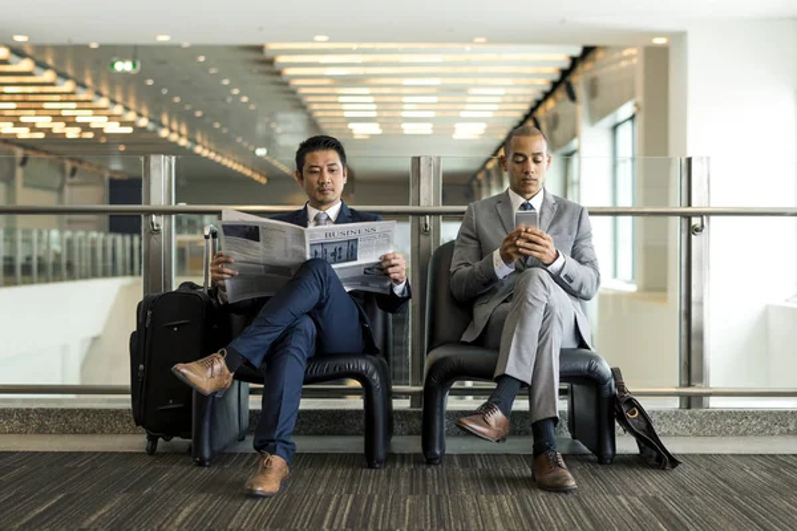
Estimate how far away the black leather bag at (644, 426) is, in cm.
307.2
